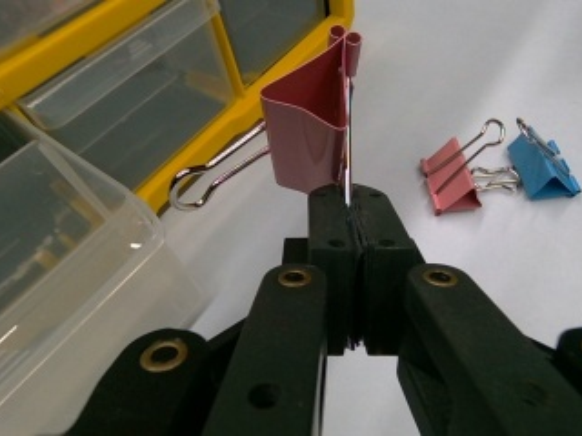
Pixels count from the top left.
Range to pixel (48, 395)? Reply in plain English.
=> The range from the camera to pixel (48, 395) is 150 millimeters.
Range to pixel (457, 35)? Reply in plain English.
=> The range from the camera to pixel (457, 35) is 330 millimeters.
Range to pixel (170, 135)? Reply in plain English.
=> The range from the camera to pixel (170, 135) is 253 millimeters.
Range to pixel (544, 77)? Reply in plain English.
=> The range from the camera to pixel (544, 77) is 281 millimeters.
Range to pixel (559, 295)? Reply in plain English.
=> The range from the camera to pixel (559, 295) is 188 millimeters.
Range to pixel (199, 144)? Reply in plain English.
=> The range from the camera to pixel (199, 144) is 266 millimeters.
